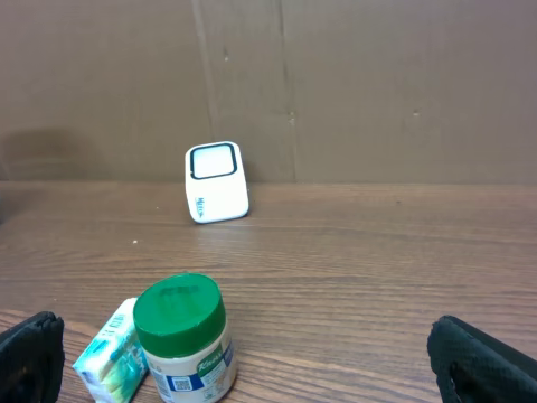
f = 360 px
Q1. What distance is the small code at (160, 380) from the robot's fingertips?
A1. 8.1 in

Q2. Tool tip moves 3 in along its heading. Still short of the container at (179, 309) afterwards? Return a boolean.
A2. true

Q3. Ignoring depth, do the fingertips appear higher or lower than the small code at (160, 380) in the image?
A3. higher

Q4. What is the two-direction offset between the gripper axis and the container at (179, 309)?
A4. left by 2.2 in; down by 4.3 in

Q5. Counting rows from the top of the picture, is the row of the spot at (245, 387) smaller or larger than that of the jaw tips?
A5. larger

